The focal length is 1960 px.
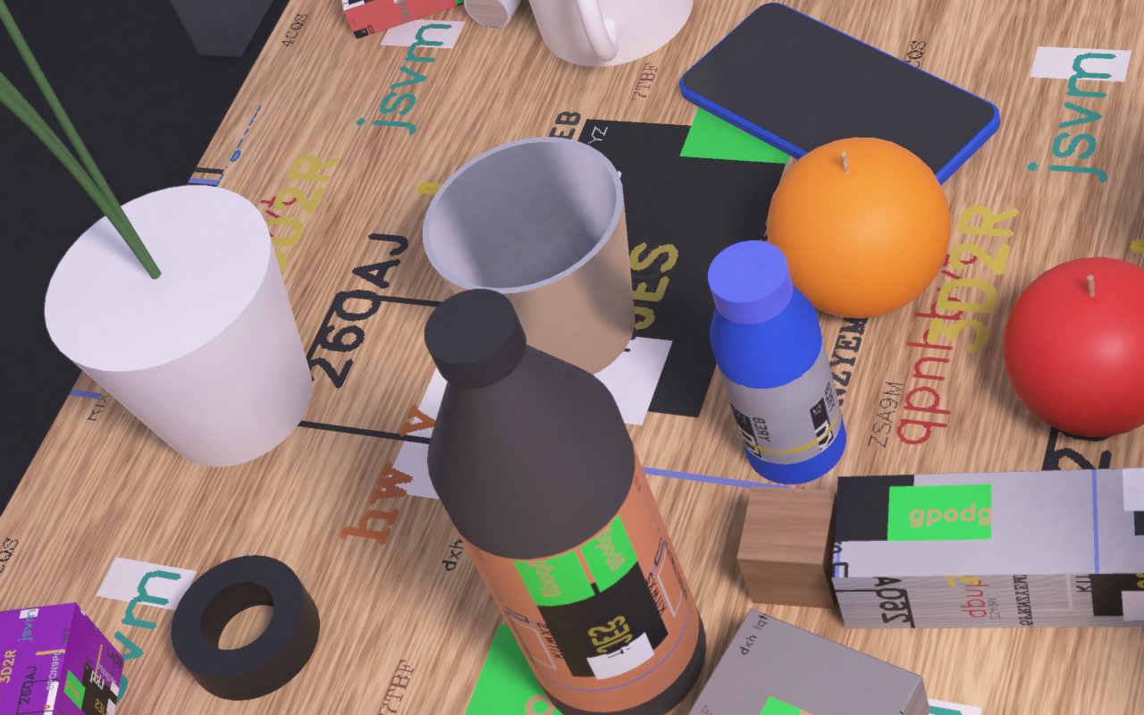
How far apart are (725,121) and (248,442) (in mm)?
273

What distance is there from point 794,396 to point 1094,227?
7.01 inches

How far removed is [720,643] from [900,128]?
0.884 ft

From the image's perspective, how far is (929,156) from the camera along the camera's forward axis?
0.88 metres

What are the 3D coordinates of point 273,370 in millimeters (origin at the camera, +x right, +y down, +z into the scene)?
(-129, 6, 849)

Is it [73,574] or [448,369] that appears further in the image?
[73,574]

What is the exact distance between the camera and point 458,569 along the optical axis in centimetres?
81.5

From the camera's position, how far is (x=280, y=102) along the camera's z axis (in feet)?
3.37

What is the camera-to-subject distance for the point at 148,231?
2.797ft

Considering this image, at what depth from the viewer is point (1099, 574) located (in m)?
0.70

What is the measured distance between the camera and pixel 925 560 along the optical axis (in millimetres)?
716

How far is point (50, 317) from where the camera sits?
0.83 meters

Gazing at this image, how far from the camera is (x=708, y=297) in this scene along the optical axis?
2.860ft

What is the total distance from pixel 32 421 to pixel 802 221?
1507 millimetres

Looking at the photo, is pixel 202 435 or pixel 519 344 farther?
pixel 202 435

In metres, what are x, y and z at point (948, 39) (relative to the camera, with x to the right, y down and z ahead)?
(0.179, -0.151, 0.932)

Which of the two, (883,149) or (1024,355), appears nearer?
(1024,355)
